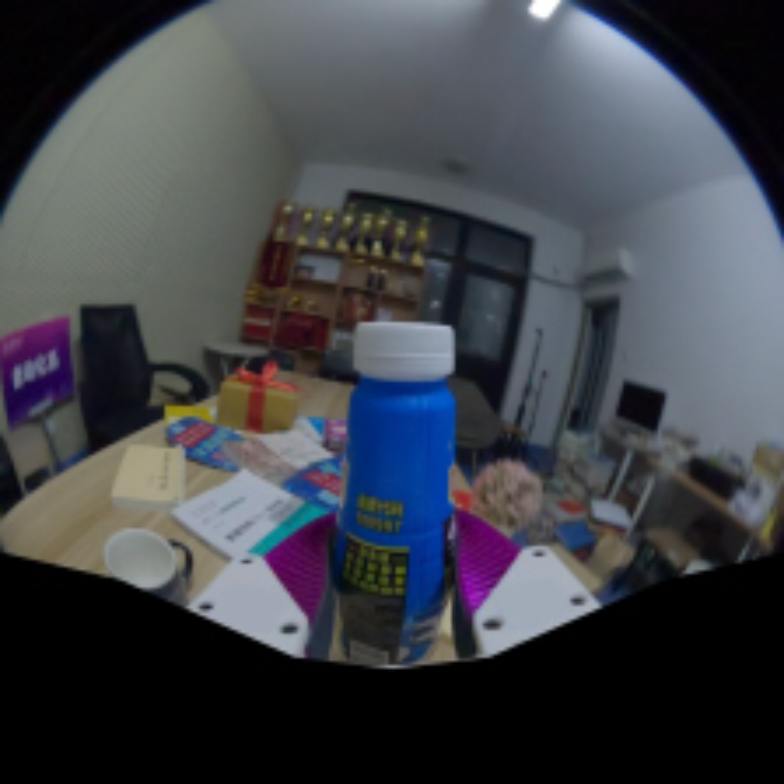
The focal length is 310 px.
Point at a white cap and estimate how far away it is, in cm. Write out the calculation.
Location: (404, 351)
Endpoints: (355, 351), (453, 351)
Apparent size = 453 − 355 = 98 px
Physical size ≈ 2.9 cm
Depth = focal length × physical size / apparent size = 310 × 2.9 / 98 = 9.2 cm
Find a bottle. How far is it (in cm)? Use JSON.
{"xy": [397, 491], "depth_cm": 8.6}
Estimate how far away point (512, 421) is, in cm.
360.6
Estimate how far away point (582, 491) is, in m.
1.785
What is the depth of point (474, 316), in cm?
338.3
